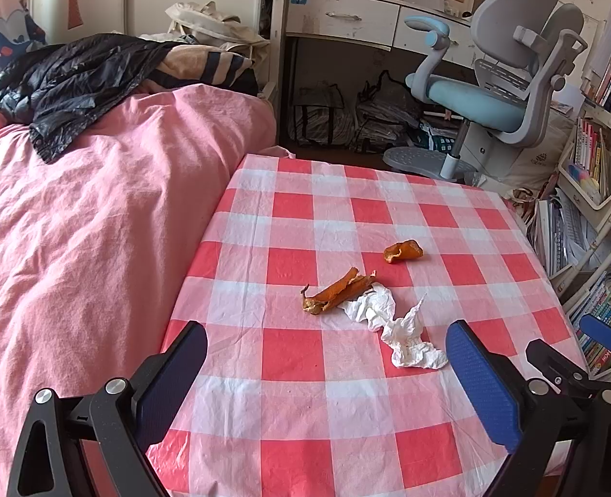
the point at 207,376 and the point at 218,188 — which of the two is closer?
the point at 207,376

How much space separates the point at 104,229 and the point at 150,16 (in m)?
1.071

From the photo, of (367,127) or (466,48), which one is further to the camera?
(367,127)

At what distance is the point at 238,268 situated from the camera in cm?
32.4

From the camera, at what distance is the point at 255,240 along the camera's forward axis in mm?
357

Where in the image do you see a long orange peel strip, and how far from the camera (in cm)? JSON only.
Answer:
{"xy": [336, 291], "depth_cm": 28.9}

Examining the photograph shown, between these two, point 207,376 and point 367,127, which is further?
point 367,127

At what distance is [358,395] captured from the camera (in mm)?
235

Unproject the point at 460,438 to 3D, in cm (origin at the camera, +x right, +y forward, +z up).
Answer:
(13.5, 20.0, -17.3)

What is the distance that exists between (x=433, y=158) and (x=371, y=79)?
2.204 ft

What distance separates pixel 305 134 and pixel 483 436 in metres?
1.386

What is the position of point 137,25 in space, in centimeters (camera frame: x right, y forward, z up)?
(-68.5, 78.4, 86.1)

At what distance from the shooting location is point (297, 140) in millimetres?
1384

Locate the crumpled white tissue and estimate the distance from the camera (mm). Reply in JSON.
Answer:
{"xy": [394, 327], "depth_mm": 257}

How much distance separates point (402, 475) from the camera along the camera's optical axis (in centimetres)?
18.0

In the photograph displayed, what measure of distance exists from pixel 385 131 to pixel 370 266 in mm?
1229

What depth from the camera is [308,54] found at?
1359 millimetres

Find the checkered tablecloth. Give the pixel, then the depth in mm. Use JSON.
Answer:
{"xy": [288, 453], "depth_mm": 193}

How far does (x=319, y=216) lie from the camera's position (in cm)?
39.8

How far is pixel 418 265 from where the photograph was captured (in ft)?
1.155
